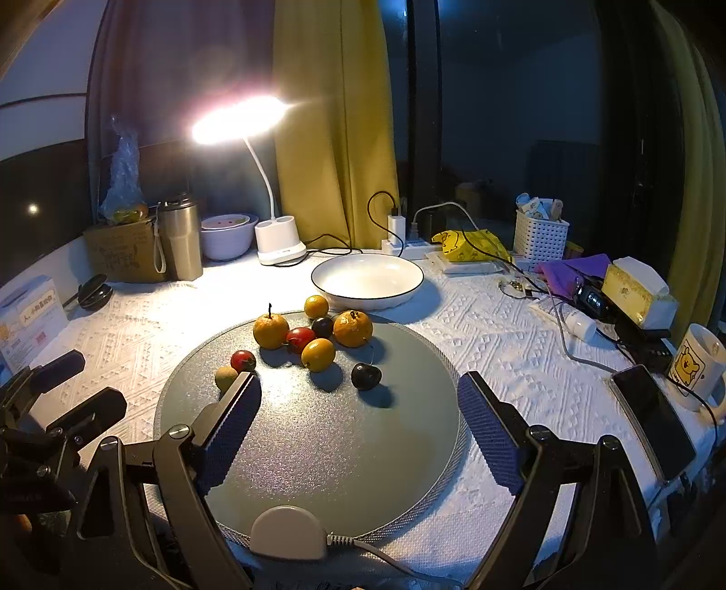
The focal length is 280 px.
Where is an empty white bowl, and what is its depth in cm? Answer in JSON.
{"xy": [367, 279], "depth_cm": 47.5}
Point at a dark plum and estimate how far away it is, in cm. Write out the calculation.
Pixel: (365, 375)
Opposite edges: (350, 374), (380, 381)
Size in pixels = sqrt((380 - 350)^2 + (381 - 374)^2) = 31 px
Physical size: about 2.9 cm
Depth = focal length * physical size / size in pixels = 280 * 2.9 / 31 = 26.2 cm
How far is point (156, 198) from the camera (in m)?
0.49
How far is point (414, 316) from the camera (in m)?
0.38
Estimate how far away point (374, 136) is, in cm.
48.5
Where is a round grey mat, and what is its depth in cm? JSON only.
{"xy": [317, 454], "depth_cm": 19.6}
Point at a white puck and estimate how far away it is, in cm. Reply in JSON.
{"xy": [287, 531], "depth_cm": 12.8}
